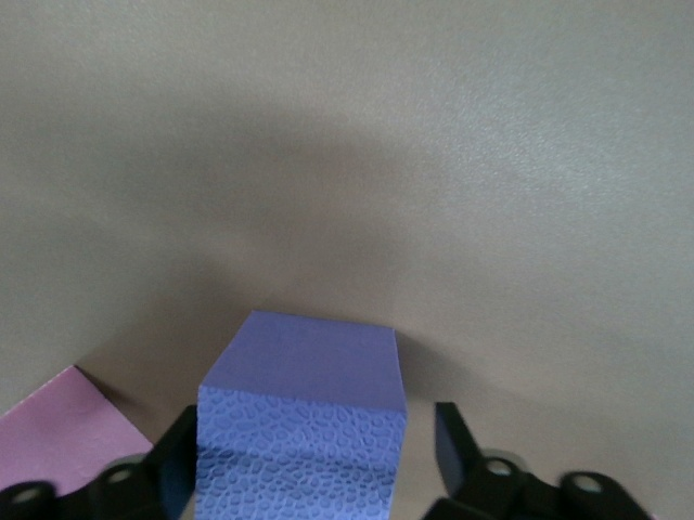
Q1. How far does the purple cube at column 305, row 418 sit from the spot at column 28, row 489? A rough figure will do. Don't use digits.
A1. Seven centimetres

Q2. quick check: the purple cube at column 305, row 418 or the spot at column 676, row 252 closer to cam?
A2. The purple cube at column 305, row 418

Q3. So how far away from us is the spot at column 242, row 150 in this picture? A rough figure will do. Don't use digits.
A3. Sixteen centimetres

Q4. If you measured from the camera, would the spot at column 28, row 489 or the spot at column 485, row 104 be closer?
A4. The spot at column 28, row 489

Q5. How much greater is the camera distance to the spot at column 642, row 504 than to the spot at column 539, row 94? A rough figure will do. Don't use digits.
A5. Four centimetres

Q6. For this image, determine the depth of the spot at column 566, row 267. A rough figure will do. Don't use digits.
A6. Sixteen centimetres

Q7. Judging from the image, how far is the spot at column 676, row 252 from the spot at column 642, row 504? A rough figure will do. Don't use digits.
A7. Twelve centimetres

Q8. Report the point-to-point distance between the spot at column 566, row 267 and the spot at column 242, row 150. A rough figure will do. Don't use digits.
A8. Thirteen centimetres

